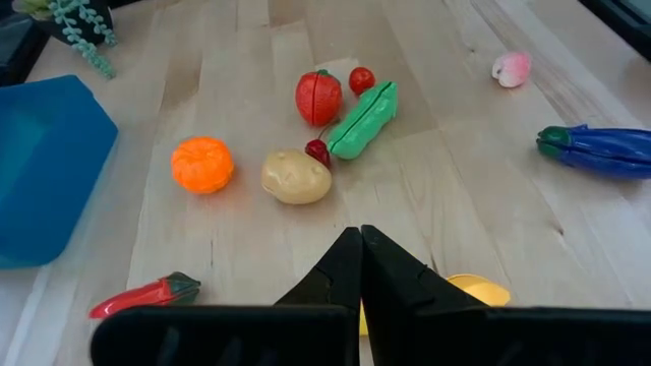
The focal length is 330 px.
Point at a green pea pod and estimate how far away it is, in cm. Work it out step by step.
Position in the image: (356, 131)
Edge pixels: (353, 109), (377, 132)
Size in pixels = √((377 − 353)² + (132 − 109)²) = 33 px
Physical size ≈ 2.8 cm
Depth = focal length × physical size ÷ size in pixels = 330 × 2.8 ÷ 33 = 28.0 cm
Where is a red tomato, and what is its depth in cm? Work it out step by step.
Position in the image: (362, 77)
Edge pixels: (350, 86), (371, 72)
Size in pixels = √((371 − 350)² + (86 − 72)²) = 25 px
Physical size ≈ 2.4 cm
Depth = focal length × physical size ÷ size in pixels = 330 × 2.4 ÷ 25 = 31.7 cm
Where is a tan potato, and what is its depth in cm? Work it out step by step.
Position in the image: (297, 178)
Edge pixels: (265, 161), (323, 195)
Size in pixels = √((323 − 265)² + (195 − 161)²) = 67 px
Physical size ≈ 5.2 cm
Depth = focal length × physical size ÷ size in pixels = 330 × 5.2 ÷ 67 = 25.6 cm
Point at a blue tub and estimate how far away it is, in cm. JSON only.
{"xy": [57, 127], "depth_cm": 29.8}
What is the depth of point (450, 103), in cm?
29.7
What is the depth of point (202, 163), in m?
0.27
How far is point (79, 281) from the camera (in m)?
0.28
